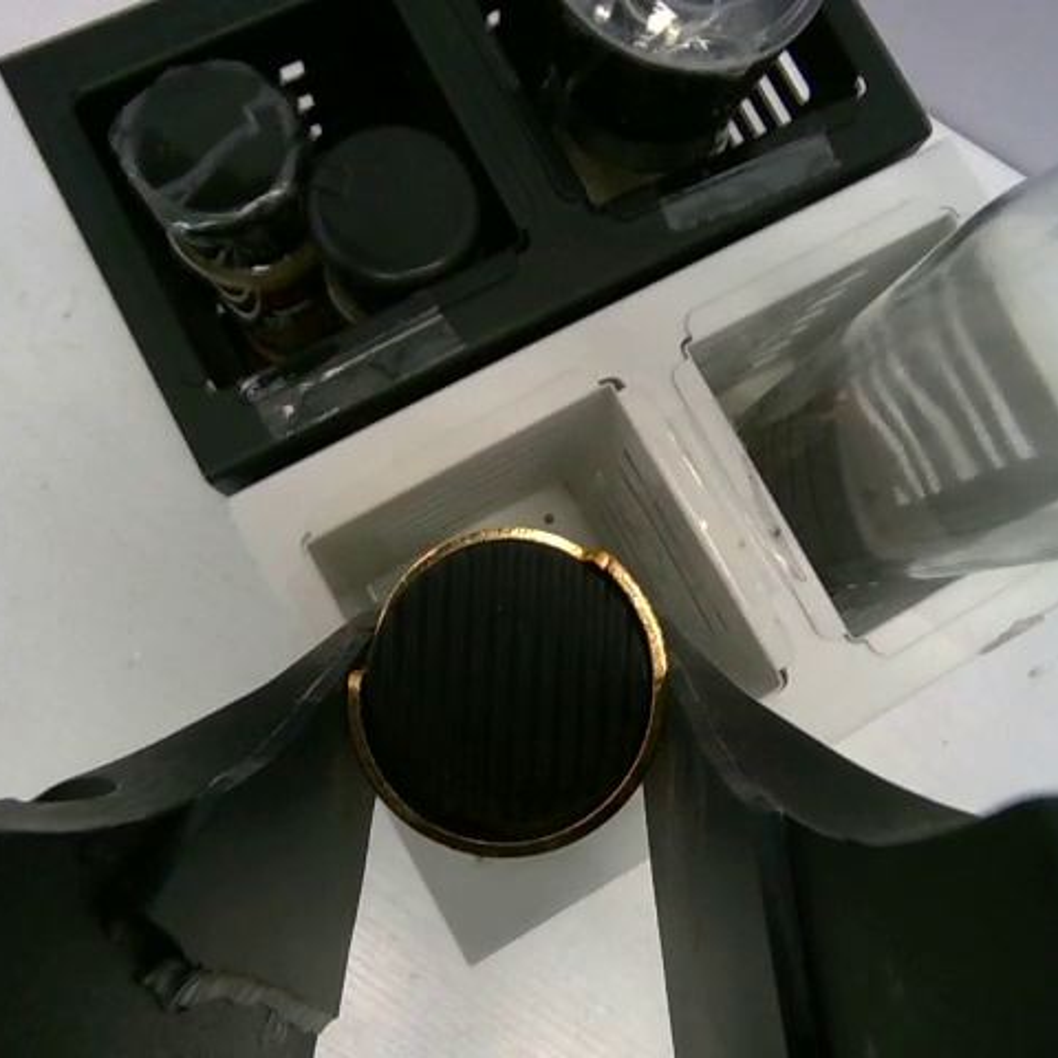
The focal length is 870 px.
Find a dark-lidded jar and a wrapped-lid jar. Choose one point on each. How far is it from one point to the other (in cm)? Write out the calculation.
Dark-lidded jar: pixel (391, 203), depth ≈ 18.9 cm
Wrapped-lid jar: pixel (210, 133), depth ≈ 18.8 cm
Gap across the image ≈ 4.3 cm
Depth gap = 18.9 − 18.8 = 0.1 cm
Distance = √(gap across the image² + depth gap²) = √(4.3² + 0.1²) = 4.3 cm
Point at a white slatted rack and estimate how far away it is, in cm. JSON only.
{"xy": [728, 574], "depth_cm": 18.4}
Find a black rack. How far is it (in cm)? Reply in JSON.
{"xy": [89, 111], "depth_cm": 19.0}
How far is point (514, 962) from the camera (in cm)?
29.2
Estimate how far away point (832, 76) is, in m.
0.210
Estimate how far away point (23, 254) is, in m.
0.312
